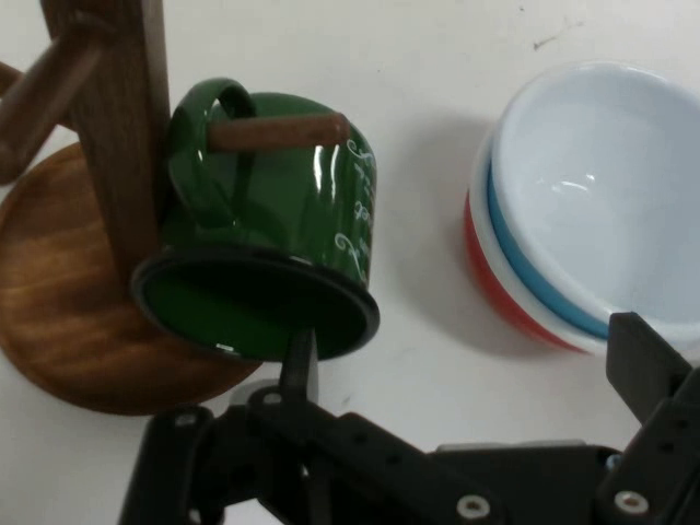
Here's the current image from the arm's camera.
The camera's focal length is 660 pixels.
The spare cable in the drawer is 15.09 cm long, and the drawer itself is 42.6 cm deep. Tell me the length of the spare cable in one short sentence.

The spare cable is 15.09 cm long.

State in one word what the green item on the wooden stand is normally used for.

Drinking

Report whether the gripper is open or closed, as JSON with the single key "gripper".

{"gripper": "open"}

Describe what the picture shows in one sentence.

A black gripper reaches over a white surface where a green mug hangs on a wooden stand beside a stack of bowls with red, blue and white colouring.

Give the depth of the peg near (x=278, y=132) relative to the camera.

19.5 cm

